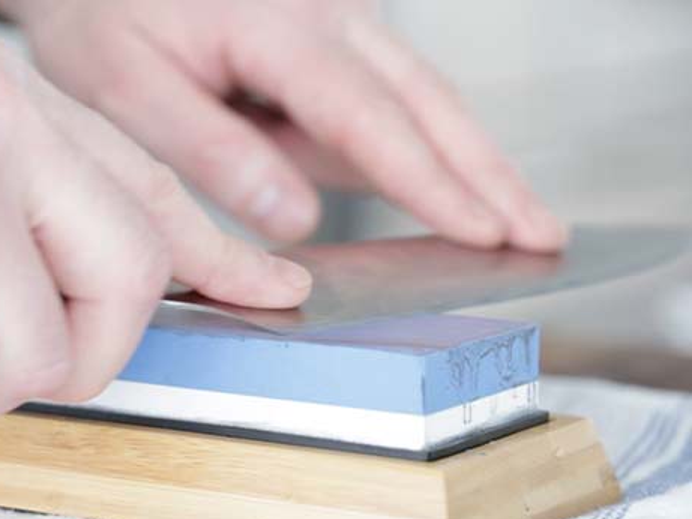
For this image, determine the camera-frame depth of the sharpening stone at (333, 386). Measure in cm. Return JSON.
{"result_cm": 65.2}
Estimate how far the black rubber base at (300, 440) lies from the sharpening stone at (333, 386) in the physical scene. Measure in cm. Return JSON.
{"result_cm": 2.0}
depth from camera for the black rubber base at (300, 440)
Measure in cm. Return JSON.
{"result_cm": 65.9}
